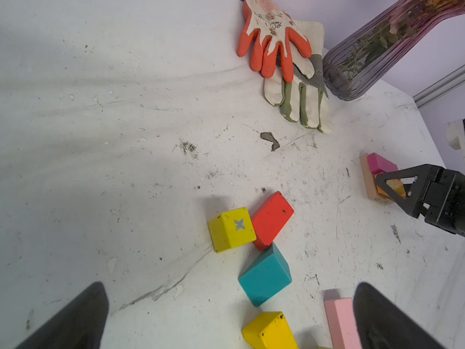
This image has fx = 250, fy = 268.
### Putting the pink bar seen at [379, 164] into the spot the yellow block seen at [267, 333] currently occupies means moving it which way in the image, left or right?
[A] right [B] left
B

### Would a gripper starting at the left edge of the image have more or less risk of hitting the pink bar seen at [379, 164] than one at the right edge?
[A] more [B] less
B

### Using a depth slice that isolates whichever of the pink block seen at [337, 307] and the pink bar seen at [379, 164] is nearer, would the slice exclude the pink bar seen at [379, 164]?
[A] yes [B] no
A

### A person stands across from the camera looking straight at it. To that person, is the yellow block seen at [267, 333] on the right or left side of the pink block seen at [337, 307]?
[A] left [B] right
B

